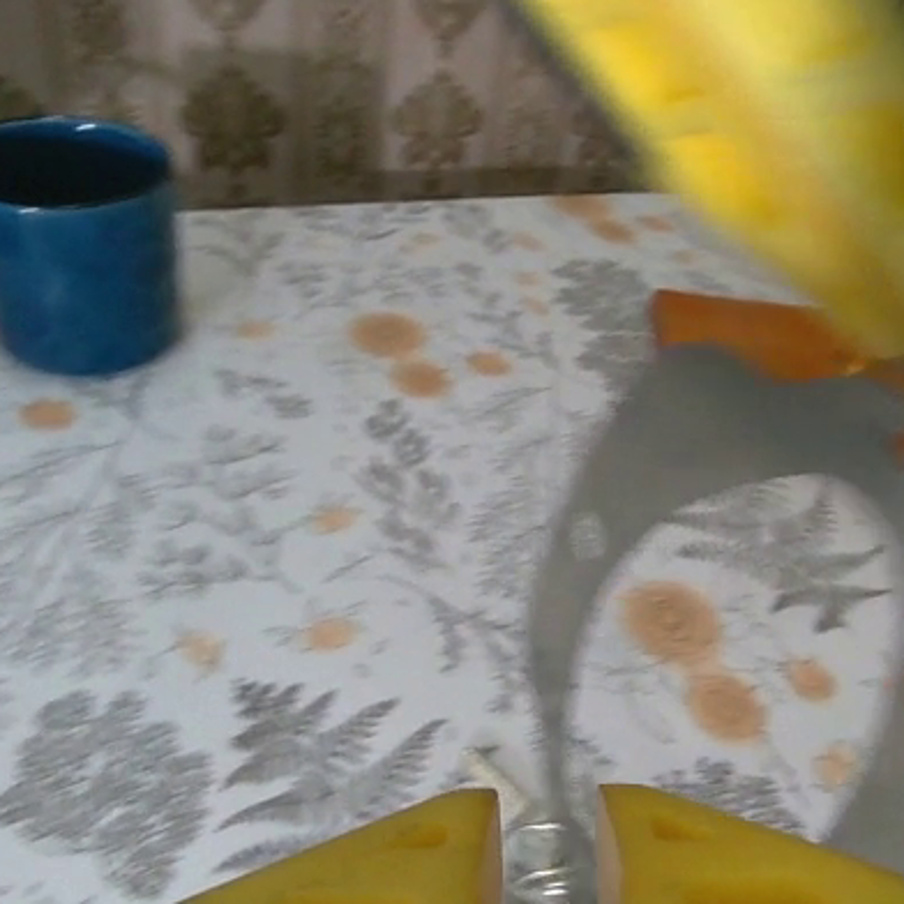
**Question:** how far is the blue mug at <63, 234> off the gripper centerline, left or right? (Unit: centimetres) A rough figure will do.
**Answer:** From here, 19 cm to the left.

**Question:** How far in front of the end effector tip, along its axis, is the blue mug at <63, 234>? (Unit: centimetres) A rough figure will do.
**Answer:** Approximately 29 cm.

